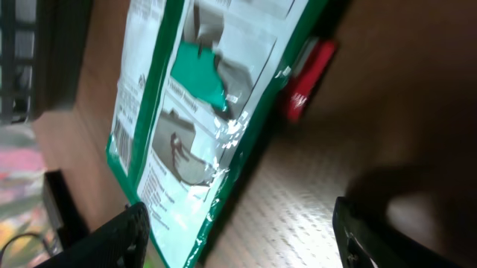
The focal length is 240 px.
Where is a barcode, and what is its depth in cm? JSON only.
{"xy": [123, 138], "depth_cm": 18.4}
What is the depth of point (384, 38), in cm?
8.6
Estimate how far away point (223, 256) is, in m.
0.150
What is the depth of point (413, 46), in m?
0.081
